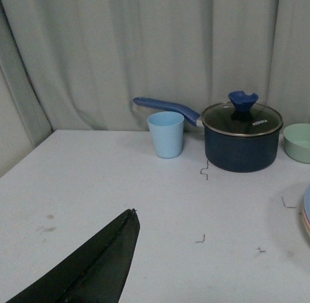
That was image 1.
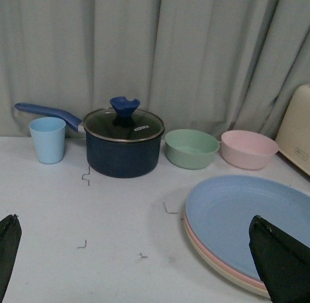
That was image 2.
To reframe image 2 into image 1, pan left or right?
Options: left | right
left
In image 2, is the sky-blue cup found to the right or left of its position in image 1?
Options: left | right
left
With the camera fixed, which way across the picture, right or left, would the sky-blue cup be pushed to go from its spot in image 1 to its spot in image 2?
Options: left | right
left
